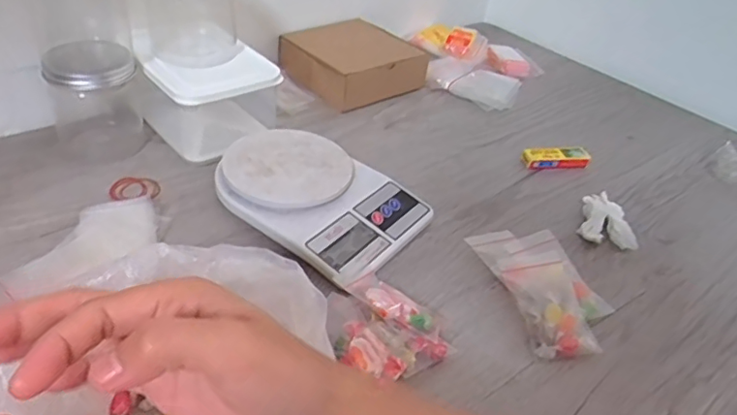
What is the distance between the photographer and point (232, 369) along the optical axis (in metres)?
0.186

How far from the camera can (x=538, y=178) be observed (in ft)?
2.208

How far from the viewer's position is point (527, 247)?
53.1cm

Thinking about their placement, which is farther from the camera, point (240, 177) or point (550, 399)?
point (240, 177)

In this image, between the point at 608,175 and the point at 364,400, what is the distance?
0.563 meters

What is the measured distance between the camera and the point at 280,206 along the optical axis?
0.524 m

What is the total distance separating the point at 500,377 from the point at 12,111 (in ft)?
1.920

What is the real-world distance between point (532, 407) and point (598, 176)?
0.360 meters

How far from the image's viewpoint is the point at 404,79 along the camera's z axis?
2.626ft

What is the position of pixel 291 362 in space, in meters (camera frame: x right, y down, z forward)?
(-0.028, 0.055, 0.199)

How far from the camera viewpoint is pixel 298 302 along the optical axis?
0.363 m

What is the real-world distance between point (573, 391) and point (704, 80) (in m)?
0.538

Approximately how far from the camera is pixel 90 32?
22.72 inches

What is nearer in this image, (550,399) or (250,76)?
(550,399)

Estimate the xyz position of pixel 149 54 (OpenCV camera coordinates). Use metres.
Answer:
(-0.245, -0.171, 0.606)

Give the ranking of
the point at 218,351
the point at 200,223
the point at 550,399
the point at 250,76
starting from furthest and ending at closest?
the point at 250,76 > the point at 200,223 > the point at 550,399 > the point at 218,351

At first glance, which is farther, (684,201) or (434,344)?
(684,201)

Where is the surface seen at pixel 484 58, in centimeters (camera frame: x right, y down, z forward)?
(19.8, -25.5, 94.6)

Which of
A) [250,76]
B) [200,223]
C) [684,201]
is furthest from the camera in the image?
[684,201]

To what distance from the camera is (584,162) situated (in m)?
0.690

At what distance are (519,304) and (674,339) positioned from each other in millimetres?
141

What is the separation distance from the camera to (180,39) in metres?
0.617
